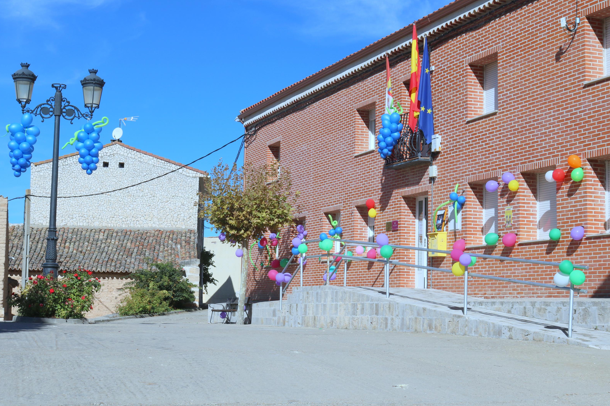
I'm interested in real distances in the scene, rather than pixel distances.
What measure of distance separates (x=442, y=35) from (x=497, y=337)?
883 centimetres

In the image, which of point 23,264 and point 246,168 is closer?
point 246,168

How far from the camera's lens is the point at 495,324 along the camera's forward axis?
438 inches

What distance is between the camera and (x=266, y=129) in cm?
2550

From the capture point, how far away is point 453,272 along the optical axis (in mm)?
13492

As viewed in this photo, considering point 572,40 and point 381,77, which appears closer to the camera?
point 572,40

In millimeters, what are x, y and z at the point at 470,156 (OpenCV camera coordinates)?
(3560, -992, 16340)

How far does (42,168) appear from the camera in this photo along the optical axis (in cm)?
3877

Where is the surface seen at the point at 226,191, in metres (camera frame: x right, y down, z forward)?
(-2.15, -0.32, 20.84)

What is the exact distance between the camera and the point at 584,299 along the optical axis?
11.9m

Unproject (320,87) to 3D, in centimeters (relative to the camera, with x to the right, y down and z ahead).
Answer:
(44, -337, 2212)

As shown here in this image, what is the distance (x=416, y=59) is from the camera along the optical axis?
1738cm

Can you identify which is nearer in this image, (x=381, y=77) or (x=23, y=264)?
(x=381, y=77)

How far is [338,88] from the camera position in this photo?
21.4m

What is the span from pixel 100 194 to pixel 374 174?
22.8 m

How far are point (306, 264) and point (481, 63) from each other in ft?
27.1

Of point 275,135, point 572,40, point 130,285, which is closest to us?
point 572,40

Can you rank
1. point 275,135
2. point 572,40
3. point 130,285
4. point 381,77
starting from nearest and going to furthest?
point 572,40
point 381,77
point 275,135
point 130,285

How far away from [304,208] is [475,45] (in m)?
8.09

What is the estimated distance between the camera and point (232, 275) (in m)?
41.8

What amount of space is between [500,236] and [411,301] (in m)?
2.75

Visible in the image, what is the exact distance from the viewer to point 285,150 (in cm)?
2421

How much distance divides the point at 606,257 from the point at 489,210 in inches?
138
